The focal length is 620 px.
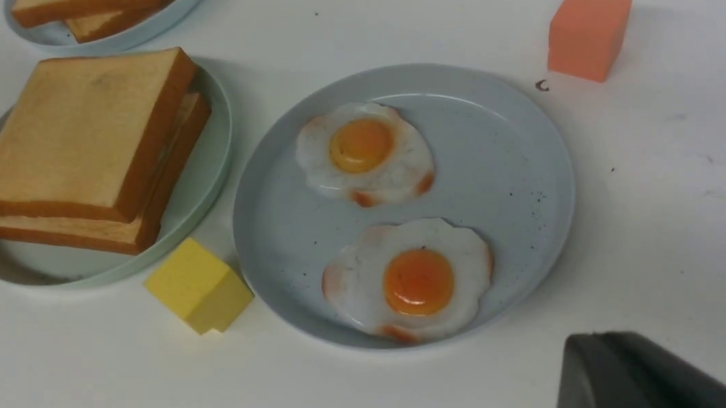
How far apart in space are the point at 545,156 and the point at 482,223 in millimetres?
52

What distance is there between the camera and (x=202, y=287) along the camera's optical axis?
0.31m

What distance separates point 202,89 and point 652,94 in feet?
0.93

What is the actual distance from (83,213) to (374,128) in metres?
0.17

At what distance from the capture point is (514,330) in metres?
0.30

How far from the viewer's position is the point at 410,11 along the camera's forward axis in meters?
0.44

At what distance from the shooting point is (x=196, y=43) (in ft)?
1.54

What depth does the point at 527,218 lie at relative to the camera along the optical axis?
1.093ft

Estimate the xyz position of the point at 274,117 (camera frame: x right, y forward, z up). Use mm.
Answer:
(-59, 414, 58)

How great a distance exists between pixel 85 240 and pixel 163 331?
7.8 cm

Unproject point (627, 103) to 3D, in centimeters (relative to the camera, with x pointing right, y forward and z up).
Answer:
(15.2, 36.4, 5.8)

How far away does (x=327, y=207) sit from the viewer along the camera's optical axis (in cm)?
36.3

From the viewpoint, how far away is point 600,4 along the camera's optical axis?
35.9 centimetres

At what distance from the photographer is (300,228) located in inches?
14.10

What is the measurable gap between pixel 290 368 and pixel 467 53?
0.760 ft

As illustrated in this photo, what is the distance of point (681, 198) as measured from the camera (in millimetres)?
325

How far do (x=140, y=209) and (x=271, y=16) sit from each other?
18.8cm

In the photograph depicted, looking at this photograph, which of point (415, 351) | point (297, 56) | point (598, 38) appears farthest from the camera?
point (297, 56)

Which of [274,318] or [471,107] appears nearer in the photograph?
[274,318]

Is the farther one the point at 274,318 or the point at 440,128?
the point at 440,128

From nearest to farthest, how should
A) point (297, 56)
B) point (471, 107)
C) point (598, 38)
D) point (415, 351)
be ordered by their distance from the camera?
point (415, 351) → point (598, 38) → point (471, 107) → point (297, 56)

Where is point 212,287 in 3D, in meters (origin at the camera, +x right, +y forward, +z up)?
(-0.076, 0.310, -0.042)
